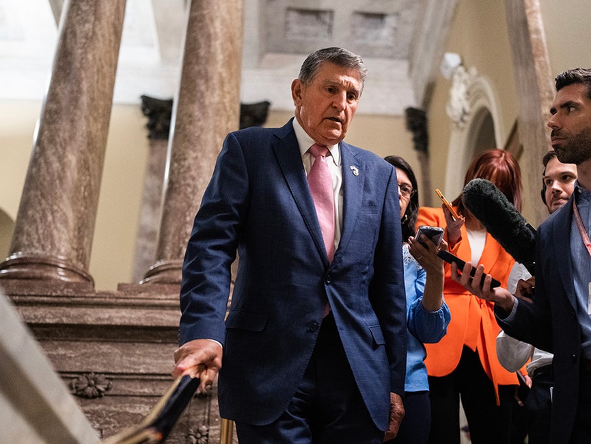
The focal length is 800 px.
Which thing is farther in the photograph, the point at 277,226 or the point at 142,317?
the point at 142,317

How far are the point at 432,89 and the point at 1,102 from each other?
6091 millimetres

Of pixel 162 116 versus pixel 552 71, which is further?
pixel 162 116

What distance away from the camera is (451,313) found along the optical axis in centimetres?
322

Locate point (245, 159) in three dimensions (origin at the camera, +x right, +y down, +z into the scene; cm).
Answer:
(-14, -18, 233)

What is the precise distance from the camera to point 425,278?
280cm

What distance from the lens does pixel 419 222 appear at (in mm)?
3426

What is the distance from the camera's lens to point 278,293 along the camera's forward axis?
2.14 m

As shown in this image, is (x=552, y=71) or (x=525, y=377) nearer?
(x=525, y=377)

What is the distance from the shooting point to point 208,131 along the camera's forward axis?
565 centimetres

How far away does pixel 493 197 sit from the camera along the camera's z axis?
2.49 meters

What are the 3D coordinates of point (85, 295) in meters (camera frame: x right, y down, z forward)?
(-1.13, 0.40, 4.34)

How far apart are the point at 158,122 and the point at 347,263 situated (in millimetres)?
9461

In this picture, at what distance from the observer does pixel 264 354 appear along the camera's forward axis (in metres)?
2.08

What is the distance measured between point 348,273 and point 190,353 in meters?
0.52

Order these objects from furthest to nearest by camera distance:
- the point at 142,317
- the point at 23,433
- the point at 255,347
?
the point at 142,317, the point at 255,347, the point at 23,433

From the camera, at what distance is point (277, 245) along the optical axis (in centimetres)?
219

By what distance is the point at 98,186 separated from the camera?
18.2 feet

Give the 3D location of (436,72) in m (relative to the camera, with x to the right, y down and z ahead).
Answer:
(1.95, -2.06, 10.98)

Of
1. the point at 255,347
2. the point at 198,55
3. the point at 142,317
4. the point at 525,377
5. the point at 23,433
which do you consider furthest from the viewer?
the point at 198,55

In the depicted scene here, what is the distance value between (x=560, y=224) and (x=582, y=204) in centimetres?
10

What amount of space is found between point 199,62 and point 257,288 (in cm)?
406

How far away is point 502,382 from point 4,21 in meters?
9.96
